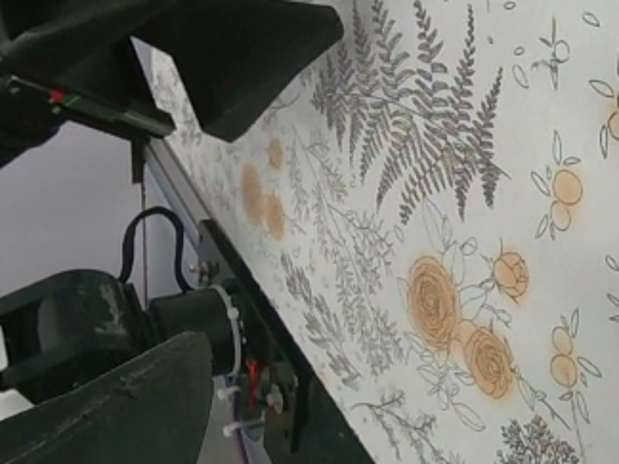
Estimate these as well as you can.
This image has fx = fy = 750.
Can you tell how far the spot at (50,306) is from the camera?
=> Somewhere near 47.5 cm.
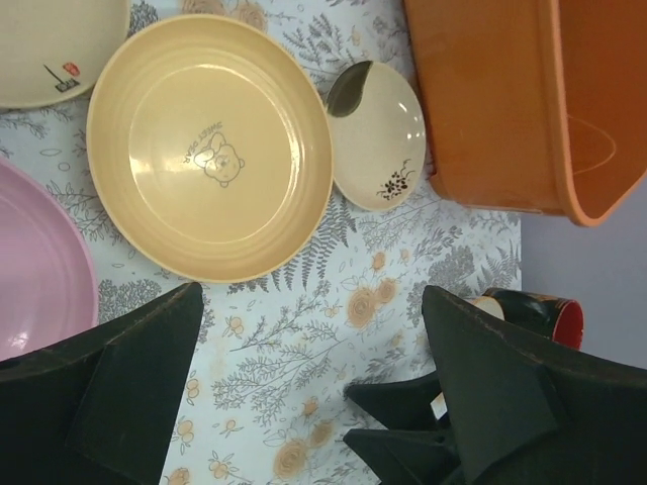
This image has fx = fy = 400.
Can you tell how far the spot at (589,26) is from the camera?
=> Somewhere near 50.2 cm.
